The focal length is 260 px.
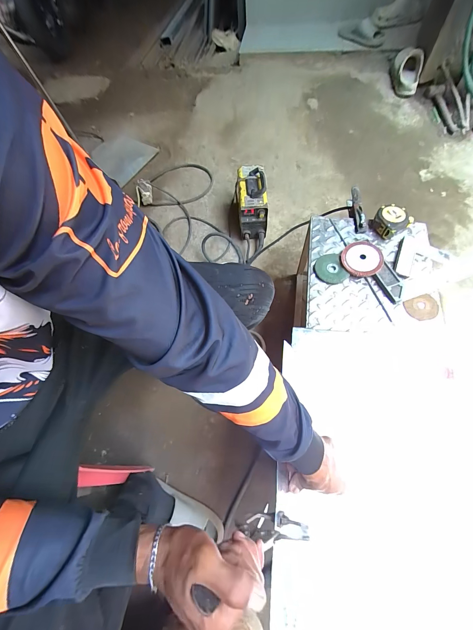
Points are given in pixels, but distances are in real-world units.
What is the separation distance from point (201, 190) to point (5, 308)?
44.51 inches

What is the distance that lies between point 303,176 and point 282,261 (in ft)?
1.469

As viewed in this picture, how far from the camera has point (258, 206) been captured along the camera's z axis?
36.69 inches

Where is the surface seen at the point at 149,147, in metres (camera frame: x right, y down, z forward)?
(-0.431, -0.827, 1.282)

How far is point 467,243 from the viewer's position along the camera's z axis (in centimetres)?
99.9

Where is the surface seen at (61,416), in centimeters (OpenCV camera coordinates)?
(-24.4, 14.1, 36.2)

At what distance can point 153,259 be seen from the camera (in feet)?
0.632

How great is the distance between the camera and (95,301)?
0.166 meters

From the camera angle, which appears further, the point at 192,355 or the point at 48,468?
the point at 48,468

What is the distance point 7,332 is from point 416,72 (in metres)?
2.110

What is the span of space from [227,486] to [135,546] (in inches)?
20.50

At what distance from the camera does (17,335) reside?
0.196 metres

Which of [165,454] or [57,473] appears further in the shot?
[165,454]

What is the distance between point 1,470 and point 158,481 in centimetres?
49.5

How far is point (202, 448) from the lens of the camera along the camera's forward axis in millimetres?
775

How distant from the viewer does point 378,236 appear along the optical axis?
0.687 meters

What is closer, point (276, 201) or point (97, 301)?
point (97, 301)

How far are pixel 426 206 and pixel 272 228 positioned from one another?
67.0 cm

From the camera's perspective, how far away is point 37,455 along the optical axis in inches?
13.35

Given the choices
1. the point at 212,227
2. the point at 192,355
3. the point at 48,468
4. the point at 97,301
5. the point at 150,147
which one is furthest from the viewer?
the point at 150,147

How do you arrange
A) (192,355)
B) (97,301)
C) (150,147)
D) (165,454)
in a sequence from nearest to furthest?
1. (97,301)
2. (192,355)
3. (165,454)
4. (150,147)

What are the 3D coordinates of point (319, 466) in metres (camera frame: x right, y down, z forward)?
(0.113, 0.208, 0.355)

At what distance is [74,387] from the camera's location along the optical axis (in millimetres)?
373
